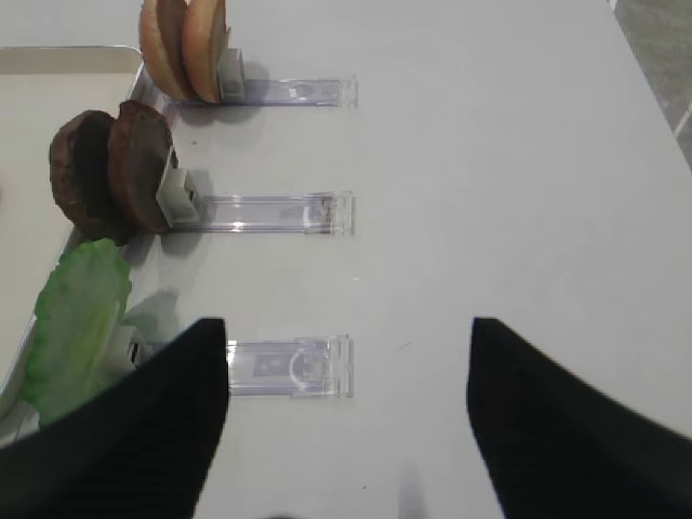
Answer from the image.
Between the lettuce located at (77, 325) and point (5, 58), the one more in the foreground is the lettuce located at (77, 325).
The lettuce located at (77, 325) and point (478, 433) are 8.7 inches apart.
From where the picture was taken, point (151, 92) is about 19.3 inches away.
The camera sees point (185, 106) at a depth of 19.3 inches.
In the real scene, point (460, 393) and point (5, 58) are separated by 20.3 inches, point to point.
The camera's distance to point (676, 205) is greater than its distance to point (478, 433) by 11.9 inches.
